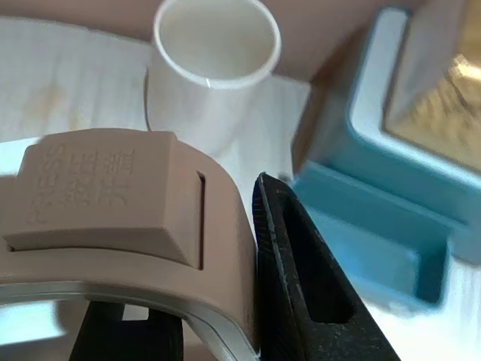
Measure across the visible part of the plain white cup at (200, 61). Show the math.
Real span ~ 6.2 cm
Edge pixels: (152, 41), (257, 85)
Span in pixels = sqrt((257 - 152)**2 + (85 - 41)**2) = 114 px
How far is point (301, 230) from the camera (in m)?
0.10
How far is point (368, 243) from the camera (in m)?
0.31
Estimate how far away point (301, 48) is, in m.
0.34
